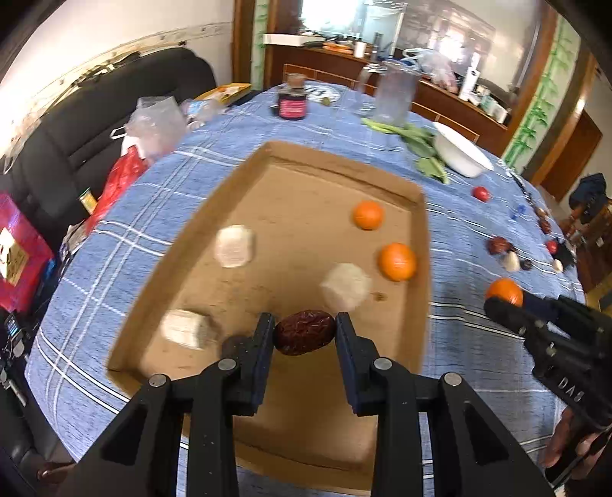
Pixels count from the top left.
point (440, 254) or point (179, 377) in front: point (179, 377)
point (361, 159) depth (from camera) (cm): 31
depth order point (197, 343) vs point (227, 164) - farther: point (227, 164)
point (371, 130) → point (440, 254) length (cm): 29
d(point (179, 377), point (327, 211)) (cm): 22
